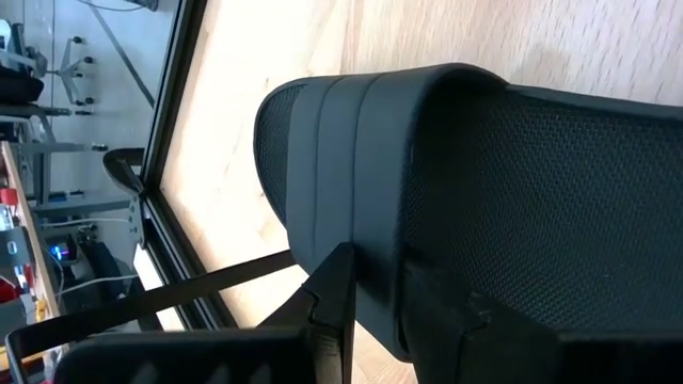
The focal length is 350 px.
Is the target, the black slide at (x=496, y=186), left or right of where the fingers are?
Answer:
right
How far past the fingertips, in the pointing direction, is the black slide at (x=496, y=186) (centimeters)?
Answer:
2.7 cm
